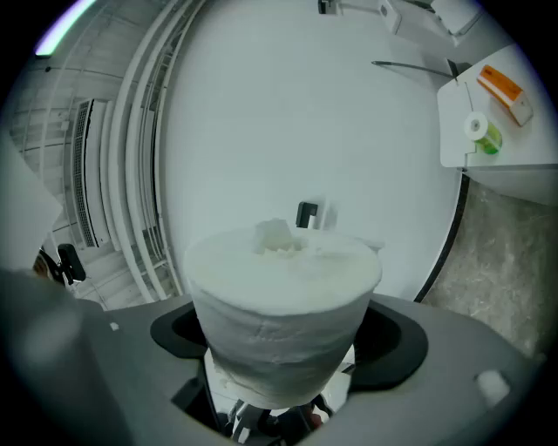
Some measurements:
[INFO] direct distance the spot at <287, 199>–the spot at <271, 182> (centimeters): 9.6
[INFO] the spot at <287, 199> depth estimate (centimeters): 50.6
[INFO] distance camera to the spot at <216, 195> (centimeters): 66.6
